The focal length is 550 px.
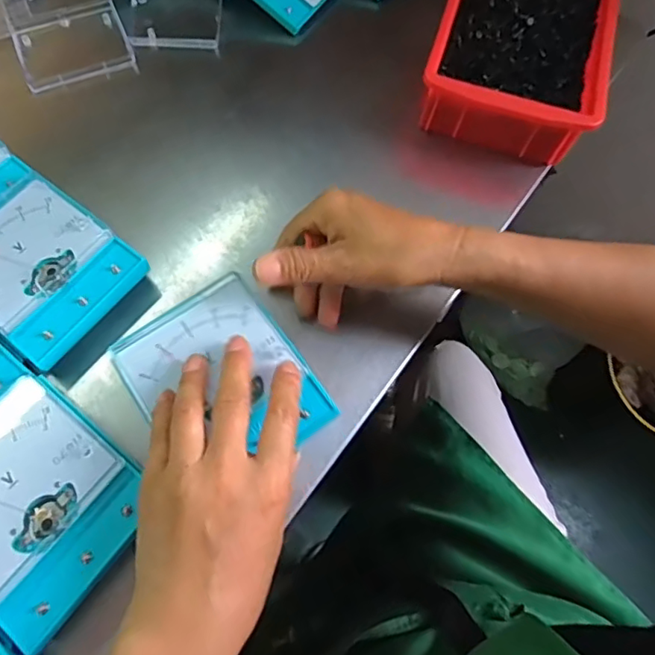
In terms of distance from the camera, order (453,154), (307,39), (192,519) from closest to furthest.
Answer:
(192,519)
(453,154)
(307,39)

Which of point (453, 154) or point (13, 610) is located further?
point (453, 154)

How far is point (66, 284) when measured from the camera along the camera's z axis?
0.358 meters

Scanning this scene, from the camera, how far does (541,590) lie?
0.518 meters

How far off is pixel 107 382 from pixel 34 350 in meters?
0.051

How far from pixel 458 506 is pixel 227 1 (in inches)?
21.67

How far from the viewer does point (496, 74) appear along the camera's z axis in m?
0.459

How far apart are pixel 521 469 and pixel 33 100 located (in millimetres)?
626

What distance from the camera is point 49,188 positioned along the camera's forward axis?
1.243 ft

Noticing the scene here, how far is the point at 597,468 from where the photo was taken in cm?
117.0

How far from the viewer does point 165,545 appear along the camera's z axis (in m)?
0.271

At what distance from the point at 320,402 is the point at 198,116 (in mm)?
274

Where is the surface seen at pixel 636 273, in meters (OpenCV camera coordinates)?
(0.171, -0.033, 0.324)

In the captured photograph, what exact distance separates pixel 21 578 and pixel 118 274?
184mm

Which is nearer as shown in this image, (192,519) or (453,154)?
(192,519)

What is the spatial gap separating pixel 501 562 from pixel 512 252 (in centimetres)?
33.4

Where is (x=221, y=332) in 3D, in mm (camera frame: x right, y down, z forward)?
(-71, 1, 355)

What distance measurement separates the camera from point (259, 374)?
34.7 cm

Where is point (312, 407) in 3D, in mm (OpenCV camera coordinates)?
(-11, 47, 350)

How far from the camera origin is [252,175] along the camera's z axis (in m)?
0.441

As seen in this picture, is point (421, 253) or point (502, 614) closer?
point (421, 253)

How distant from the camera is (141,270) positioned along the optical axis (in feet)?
1.219

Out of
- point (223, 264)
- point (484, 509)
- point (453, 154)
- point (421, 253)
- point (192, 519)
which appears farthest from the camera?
point (484, 509)
